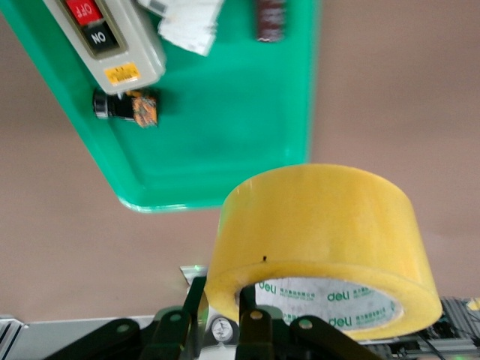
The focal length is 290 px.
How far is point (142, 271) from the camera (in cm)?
62.4
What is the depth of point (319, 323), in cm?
10.8
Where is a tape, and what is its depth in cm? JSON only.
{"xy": [324, 238], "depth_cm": 10.8}
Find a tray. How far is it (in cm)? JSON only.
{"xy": [237, 110], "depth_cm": 34.3}
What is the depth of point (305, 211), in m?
0.117
